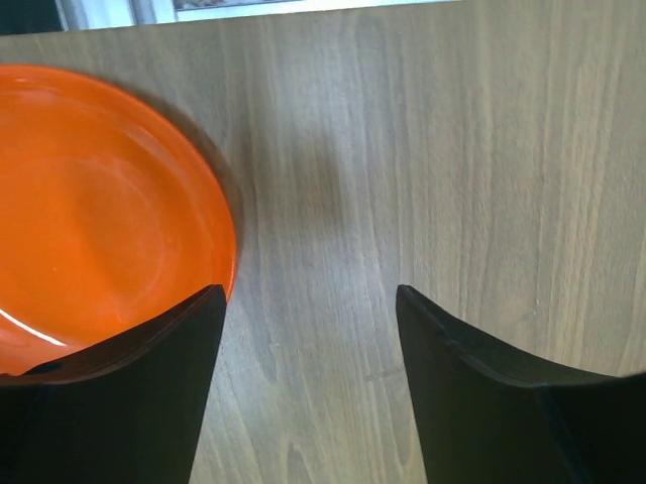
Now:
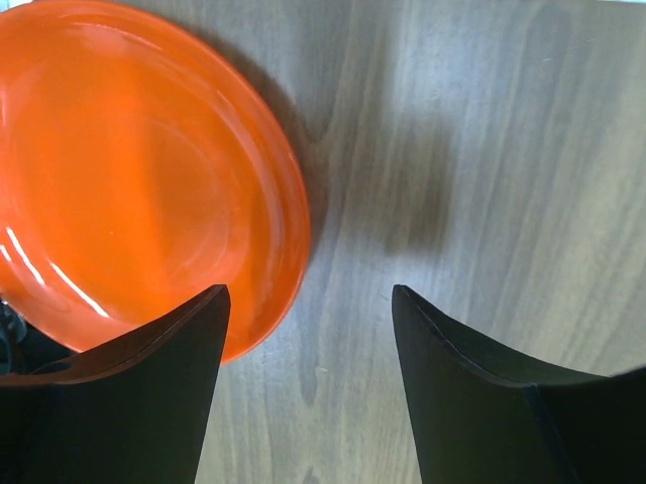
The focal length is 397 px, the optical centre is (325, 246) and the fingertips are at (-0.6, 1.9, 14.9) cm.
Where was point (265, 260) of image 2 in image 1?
[201, 259]
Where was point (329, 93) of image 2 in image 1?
[220, 106]
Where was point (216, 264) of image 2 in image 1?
[158, 274]
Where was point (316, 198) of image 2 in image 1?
[231, 194]
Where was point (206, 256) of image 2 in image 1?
[147, 269]
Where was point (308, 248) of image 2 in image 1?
[235, 240]
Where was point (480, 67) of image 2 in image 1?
[330, 65]
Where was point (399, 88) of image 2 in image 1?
[274, 92]
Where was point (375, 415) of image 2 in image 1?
[332, 373]
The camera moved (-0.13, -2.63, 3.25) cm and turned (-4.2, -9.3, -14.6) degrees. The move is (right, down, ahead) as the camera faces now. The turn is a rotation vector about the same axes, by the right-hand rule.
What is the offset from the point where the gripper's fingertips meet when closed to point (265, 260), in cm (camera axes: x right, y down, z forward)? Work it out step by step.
In image 1: (201, 259)
Lens distortion: small
With the camera's turn undone = (201, 259) rotated by (4.2, 9.3, 14.6) degrees = (272, 208)
Parallax in y = 208 - 260 = -52 px
Pixels from centre = 208 - 246 = -38 px
Depth = (focal length * move down - pixels from centre * move ahead) / parallax = (397 * (-2.63) - (-38) * 3.25) / (-52) = (-1044.11 - (-123.5)) / (-52) = -920.61 / (-52) = 17.7 cm
Right of the camera = (x - centre x) * depth / focal length = (265 - 325) * 17.7 / 397 = -2.7 cm
Down from the camera = (y - centre y) * depth / focal length = (260 - 246) * 17.7 / 397 = 0.6 cm
From the fingertips = (right, down, depth) - fingertips = (-2.7, 0.6, 17.7) - (-0.6, 1.9, 14.9) = (-2.1, -1.3, 2.8) cm
Between the fingers? no
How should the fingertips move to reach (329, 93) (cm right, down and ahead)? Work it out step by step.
In image 1: (220, 106)
Lens distortion: small
With the camera's turn undone = (220, 106) rotated by (4.2, 9.3, 14.6) degrees = (326, 62)
Parallax in y = 62 - 93 = -31 px
Pixels from centre = 62 - 246 = -184 px
Depth = (focal length * move down - pixels from centre * move ahead) / parallax = (397 * (-2.63) - (-184) * 3.25) / (-31) = (-1044.11 - (-598)) / (-31) = -446.11 / (-31) = 14.4 cm
Right of the camera = (x - centre x) * depth / focal length = (329 - 325) * 14.4 / 397 = 0.1 cm
Down from the camera = (y - centre y) * depth / focal length = (93 - 246) * 14.4 / 397 = -5.5 cm
From the fingertips = (right, down, depth) - fingertips = (0.1, -5.5, 14.4) - (-0.6, 1.9, 14.9) = (0.7, -7.4, -0.5) cm
Between the fingers? no
